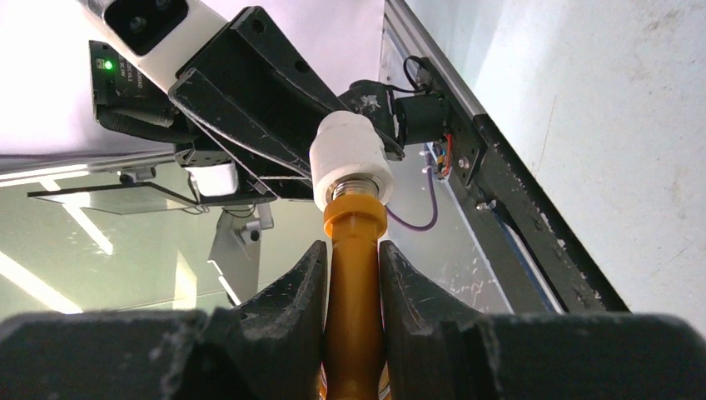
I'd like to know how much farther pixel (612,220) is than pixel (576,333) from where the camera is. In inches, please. 8.6 in
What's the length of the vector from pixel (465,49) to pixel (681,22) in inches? 9.3 in
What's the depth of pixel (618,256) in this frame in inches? 9.9 in
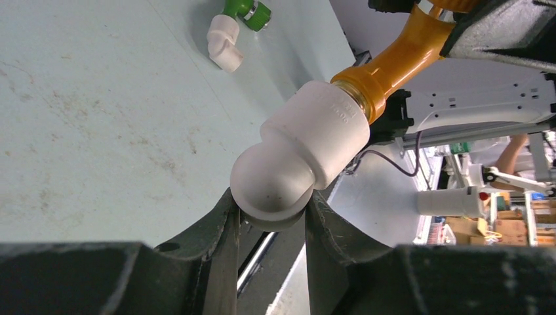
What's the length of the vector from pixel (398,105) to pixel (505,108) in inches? 5.8 in
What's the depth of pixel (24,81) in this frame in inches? 9.3 in
